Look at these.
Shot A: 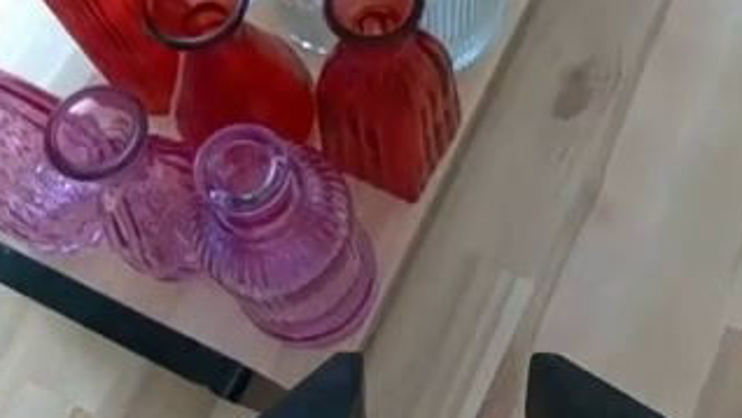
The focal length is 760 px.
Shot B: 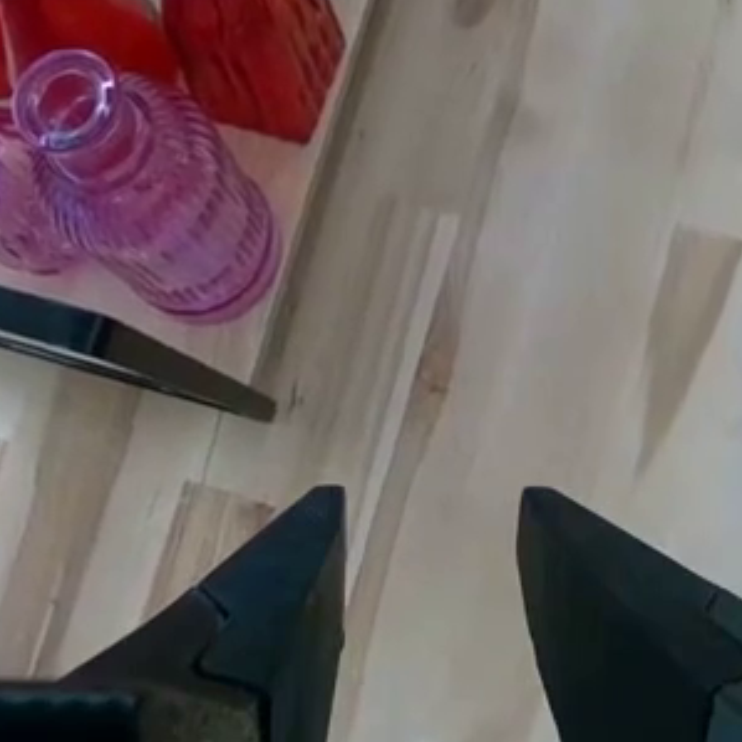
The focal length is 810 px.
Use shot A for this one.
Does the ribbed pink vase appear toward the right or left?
left
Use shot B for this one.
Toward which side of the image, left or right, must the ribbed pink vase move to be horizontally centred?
right
